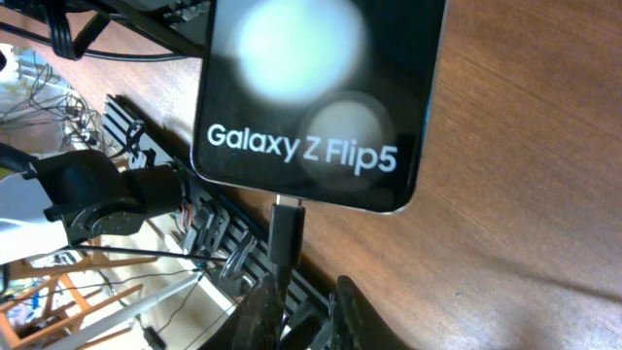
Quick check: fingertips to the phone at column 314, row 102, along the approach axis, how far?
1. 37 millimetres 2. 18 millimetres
2

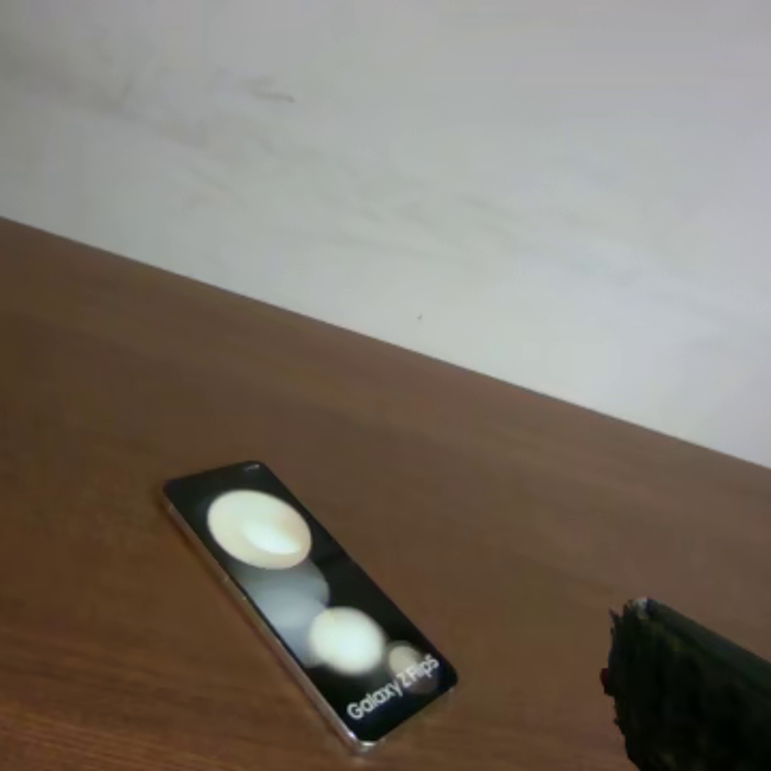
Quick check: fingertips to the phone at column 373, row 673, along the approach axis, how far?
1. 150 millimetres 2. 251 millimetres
1

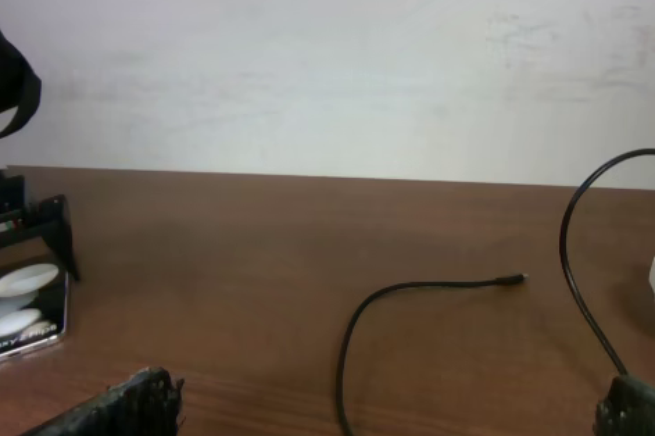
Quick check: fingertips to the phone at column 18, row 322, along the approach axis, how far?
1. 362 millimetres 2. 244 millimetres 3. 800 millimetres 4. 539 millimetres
2

